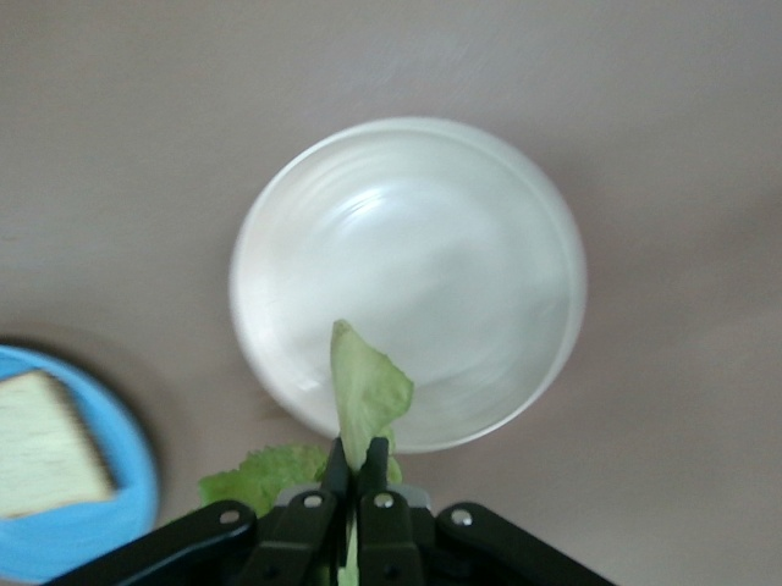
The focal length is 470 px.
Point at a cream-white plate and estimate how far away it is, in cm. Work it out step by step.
Position in the image: (413, 228)
Edge pixels: (236, 247), (582, 318)
Span in the image = √((582 − 236)² + (318 − 247)²) = 353 px
Actual span ≈ 20.6 cm
Distance = focal length × actual span / span in the image = 470 × 20.6 / 353 = 27.4 cm
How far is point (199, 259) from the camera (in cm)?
30.0
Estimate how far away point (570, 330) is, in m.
0.278
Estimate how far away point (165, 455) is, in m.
0.348
